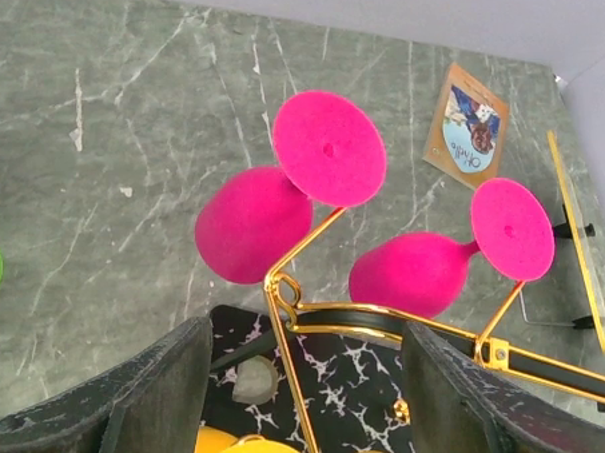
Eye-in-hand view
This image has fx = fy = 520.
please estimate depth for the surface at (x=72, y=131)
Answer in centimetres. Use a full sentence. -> The surface at (x=72, y=131) appears at a camera distance of 57.2 cm.
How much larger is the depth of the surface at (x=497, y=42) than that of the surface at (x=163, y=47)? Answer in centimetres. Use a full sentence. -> The additional distance from the camera to the surface at (x=497, y=42), beyond the surface at (x=163, y=47), is 23.7 cm.
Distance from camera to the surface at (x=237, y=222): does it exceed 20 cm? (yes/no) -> yes
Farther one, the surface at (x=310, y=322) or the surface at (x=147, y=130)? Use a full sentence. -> Comparing the surface at (x=310, y=322) with the surface at (x=147, y=130), the object at greater depth is the surface at (x=147, y=130).
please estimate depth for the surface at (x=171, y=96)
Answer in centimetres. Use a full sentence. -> Relative to the camera, the surface at (x=171, y=96) sits at a depth of 63.8 cm.
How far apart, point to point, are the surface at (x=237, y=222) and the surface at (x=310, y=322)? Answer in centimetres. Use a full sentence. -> distance from the surface at (x=237, y=222) to the surface at (x=310, y=322) is roughly 9.9 cm
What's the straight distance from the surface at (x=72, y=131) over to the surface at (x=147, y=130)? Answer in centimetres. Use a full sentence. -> Between the surface at (x=72, y=131) and the surface at (x=147, y=130), the distance is 7.9 cm.
